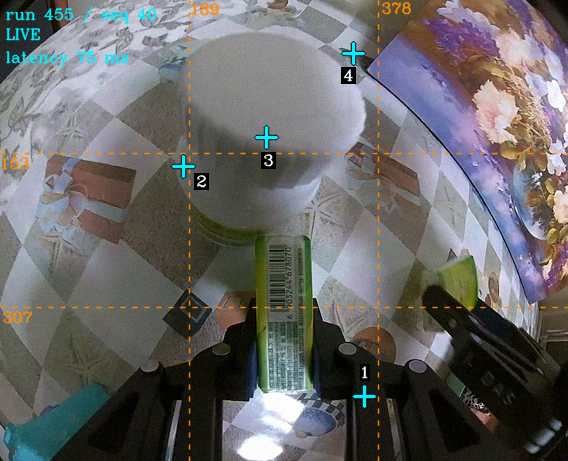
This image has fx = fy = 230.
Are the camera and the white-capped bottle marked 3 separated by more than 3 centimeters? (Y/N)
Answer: Y.
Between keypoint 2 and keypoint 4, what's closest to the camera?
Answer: Keypoint 2.
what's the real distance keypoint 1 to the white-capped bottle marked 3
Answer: ~7.2 centimeters.
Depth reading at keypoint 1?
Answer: ~5.2 centimeters.
